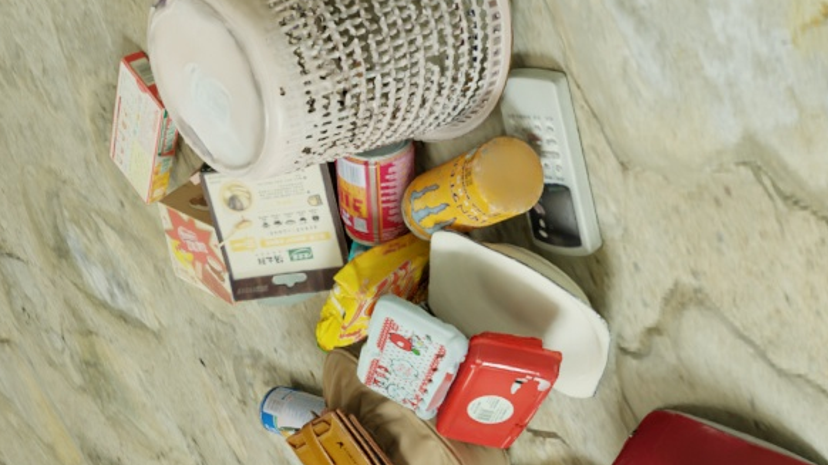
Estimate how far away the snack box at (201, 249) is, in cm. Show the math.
Opposite edges: (190, 182), (228, 304)
Real span ≈ 12.7 cm
Apparent span = √((228 − 190)² + (304 − 182)²) = 128 px
Focal length ≈ 1310 px
Distance from the camera = focal length × real span ÷ apparent span = 1310 × 12.7 ÷ 128 = 130.0 cm
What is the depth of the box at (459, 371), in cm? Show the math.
Opposite edges: (361, 349), (542, 403)
Real span ≈ 15.7 cm
Apparent span = √((542 − 361)² + (403 − 349)²) = 189 px
Distance from the camera = focal length × real span ÷ apparent span = 1310 × 15.7 ÷ 189 = 108.8 cm
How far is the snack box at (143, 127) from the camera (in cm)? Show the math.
Opposite edges: (148, 60), (133, 187)
Real span ≈ 13.2 cm
Apparent span = √((148 − 133)² + (187 − 60)²) = 128 px
Distance from the camera = focal length × real span ÷ apparent span = 1310 × 13.2 ÷ 128 = 135.1 cm
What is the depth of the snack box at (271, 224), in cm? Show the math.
Opposite edges: (215, 230), (343, 231)
Real span ≈ 11.1 cm
Apparent span = √((343 − 215)² + (231 − 230)²) = 128 px
Distance from the camera = focal length × real span ÷ apparent span = 1310 × 11.1 ÷ 128 = 113.6 cm
